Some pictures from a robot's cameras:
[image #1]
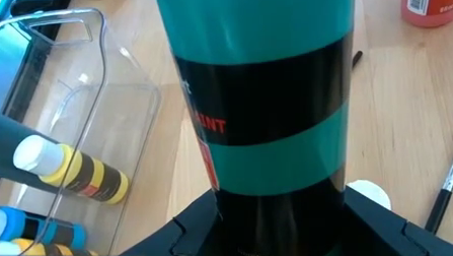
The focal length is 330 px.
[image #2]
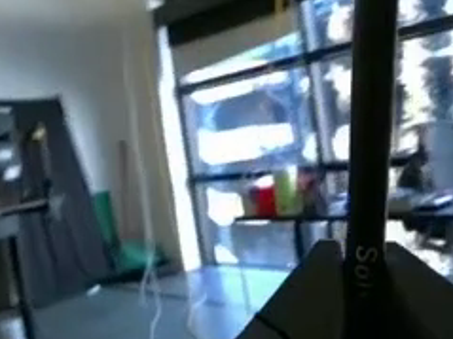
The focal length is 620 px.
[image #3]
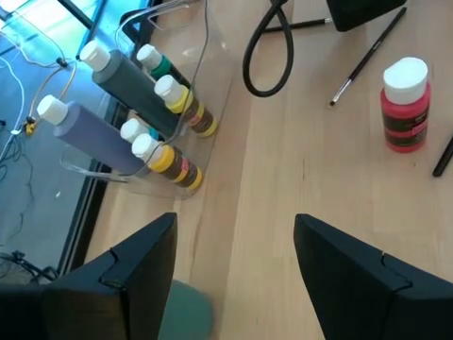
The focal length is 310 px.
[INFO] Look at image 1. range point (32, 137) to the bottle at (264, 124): 9.8 inches
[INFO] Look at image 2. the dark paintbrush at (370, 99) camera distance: 3.3 inches
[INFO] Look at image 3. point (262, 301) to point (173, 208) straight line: 6.4 inches
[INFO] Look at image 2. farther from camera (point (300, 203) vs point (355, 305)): Point (300, 203)
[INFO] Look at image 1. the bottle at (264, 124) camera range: 2.4 inches
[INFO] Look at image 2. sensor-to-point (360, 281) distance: 3.5 inches
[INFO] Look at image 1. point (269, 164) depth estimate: 2.6 inches
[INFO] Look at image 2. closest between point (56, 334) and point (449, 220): Point (449, 220)
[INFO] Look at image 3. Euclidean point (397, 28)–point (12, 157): 114.6 inches
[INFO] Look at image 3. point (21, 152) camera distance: 94.9 inches
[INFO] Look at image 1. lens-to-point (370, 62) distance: 11.6 inches
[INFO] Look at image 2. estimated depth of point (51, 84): 169.8 inches
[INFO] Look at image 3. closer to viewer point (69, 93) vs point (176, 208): Point (176, 208)
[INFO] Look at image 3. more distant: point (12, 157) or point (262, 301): Point (12, 157)
